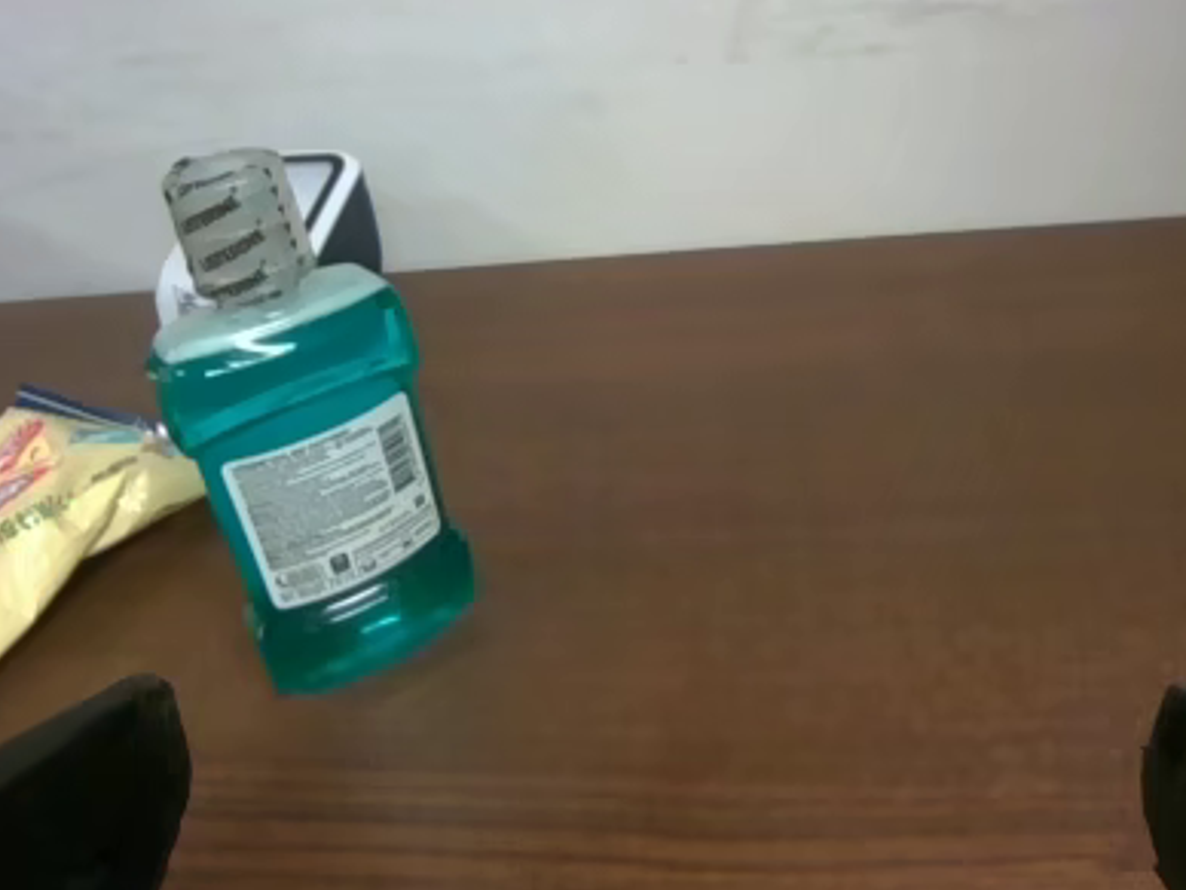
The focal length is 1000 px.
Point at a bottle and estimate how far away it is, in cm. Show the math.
Pixel: (285, 368)
Opposite edges: (181, 449), (413, 371)
Size in the image = sqrt((413 - 181)**2 + (449 - 371)**2) = 245 px
Physical size ~ 6.8 cm
Distance from the camera = focal length * physical size / size in the image = 1000 * 6.8 / 245 = 27.8 cm
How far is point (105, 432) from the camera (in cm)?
43.6
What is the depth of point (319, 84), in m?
0.593
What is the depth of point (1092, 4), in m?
0.547
